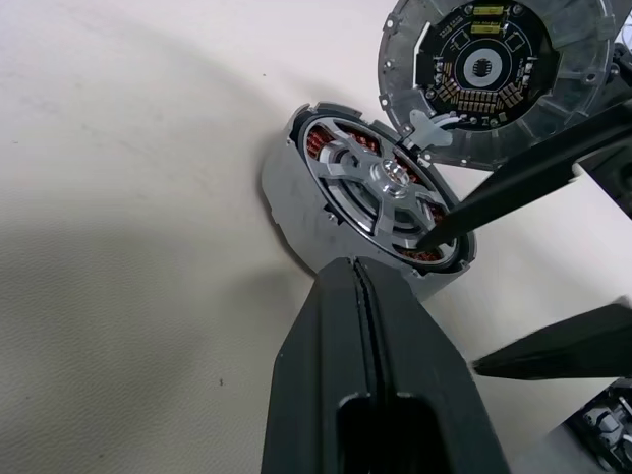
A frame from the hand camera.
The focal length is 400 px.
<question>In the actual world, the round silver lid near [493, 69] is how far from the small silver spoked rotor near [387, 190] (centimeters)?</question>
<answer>5.9</answer>
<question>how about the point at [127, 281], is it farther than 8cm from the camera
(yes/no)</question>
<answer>yes</answer>
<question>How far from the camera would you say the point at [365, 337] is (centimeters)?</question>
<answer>6.6</answer>
